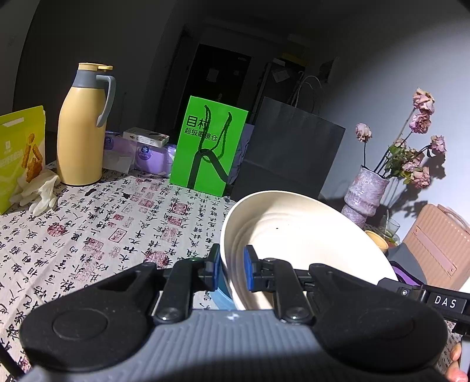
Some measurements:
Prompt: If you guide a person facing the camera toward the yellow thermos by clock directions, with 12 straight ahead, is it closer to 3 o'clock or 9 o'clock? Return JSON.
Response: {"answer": "3 o'clock"}

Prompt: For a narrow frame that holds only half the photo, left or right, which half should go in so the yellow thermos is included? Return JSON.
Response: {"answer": "left"}

